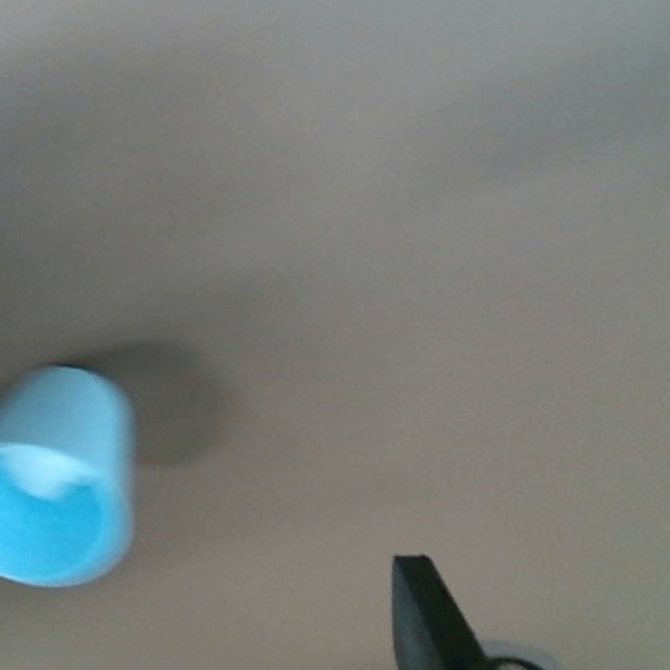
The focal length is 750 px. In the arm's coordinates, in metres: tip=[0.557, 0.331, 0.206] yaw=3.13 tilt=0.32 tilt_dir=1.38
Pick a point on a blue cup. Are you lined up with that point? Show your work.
Blue cup: pixel (33, 501)
Going straight down, the gripper lands at: (225, 244)
Gap right in the picture ~ -0.084 m
Gap up in the picture ~ -0.101 m
Picture right, in the arm's axes = (cos(yaw), sin(yaw)) = (cos(3.13), sin(3.13)) = (-1.000, 0.012)
Picture up, in the arm's axes = (-sin(yaw), cos(yaw)) = (-0.012, -1.000)
Move = gap right * picture right + gap up * picture up = -0.084 * (-1.000, 0.012) + (-0.101) * (-0.012, -1.000) = (0.085, 0.100) m
Goal = tip + move = (0.557, 0.331) + (0.085, 0.100) = (0.642, 0.431) m
Length of the move = sqrt(0.085**2 + 0.100**2) = 0.131 m
Lined up (within 0.02 m)? 0.131 >= 0.02, so no
